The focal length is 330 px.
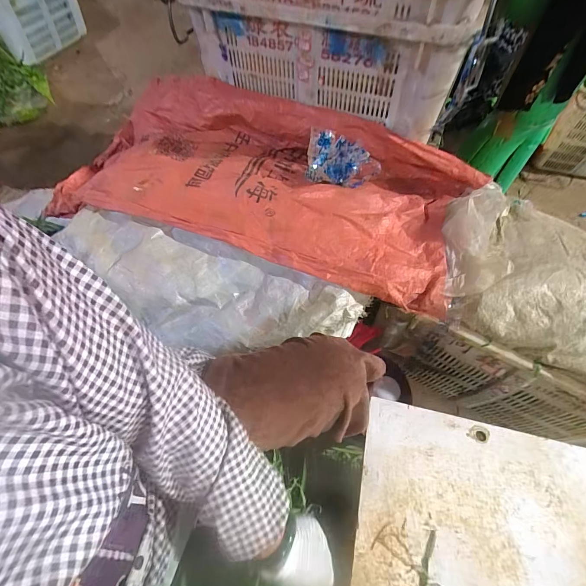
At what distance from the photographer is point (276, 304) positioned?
65.4cm

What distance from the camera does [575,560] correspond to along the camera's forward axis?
508 mm

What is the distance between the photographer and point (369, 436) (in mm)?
600

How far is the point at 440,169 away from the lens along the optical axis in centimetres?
82.8

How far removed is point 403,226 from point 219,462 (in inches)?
25.54

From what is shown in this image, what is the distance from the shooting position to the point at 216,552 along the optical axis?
498 millimetres

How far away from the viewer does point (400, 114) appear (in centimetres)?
79.7

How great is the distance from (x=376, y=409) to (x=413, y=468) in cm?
11.0

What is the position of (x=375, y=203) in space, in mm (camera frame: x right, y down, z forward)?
(195, -210, 775)

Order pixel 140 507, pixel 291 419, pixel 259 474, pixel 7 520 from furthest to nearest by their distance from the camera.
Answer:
pixel 291 419
pixel 259 474
pixel 140 507
pixel 7 520

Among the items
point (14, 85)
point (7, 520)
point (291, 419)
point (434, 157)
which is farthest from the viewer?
point (14, 85)

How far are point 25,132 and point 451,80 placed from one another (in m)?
1.811

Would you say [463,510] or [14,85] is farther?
[14,85]

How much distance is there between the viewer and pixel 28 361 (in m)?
0.193

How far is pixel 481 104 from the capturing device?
1190mm

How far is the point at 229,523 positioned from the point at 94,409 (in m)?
0.207

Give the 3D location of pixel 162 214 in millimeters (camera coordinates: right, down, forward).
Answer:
(-266, -161, 674)

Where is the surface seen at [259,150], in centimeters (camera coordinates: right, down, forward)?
(-9.0, -38.9, 90.1)

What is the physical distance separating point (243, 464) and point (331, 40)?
761mm

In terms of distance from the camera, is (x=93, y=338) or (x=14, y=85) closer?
(x=93, y=338)

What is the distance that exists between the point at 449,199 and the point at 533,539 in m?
0.683

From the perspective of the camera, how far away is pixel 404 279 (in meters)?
0.643

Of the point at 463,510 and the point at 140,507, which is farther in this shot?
the point at 463,510
